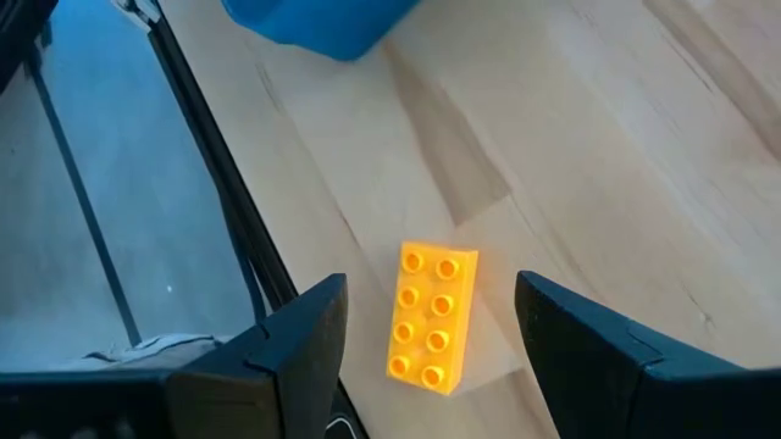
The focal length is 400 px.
### How far ahead of the fingertips is the yellow brick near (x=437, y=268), measured along the gripper's pointing direction in inches?
2.2 inches

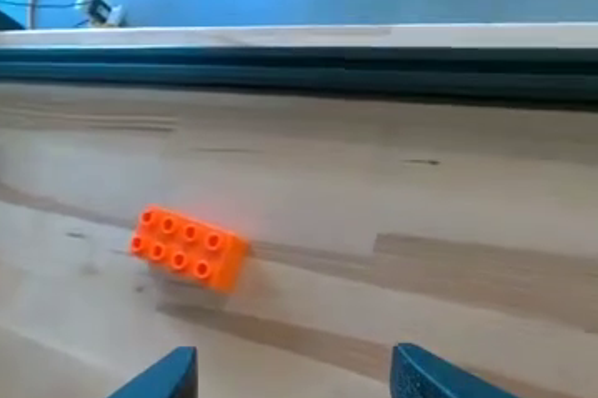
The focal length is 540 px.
### How far ahead of the fingertips is the orange brick, measured along the gripper's pointing direction in inches?
7.5 inches

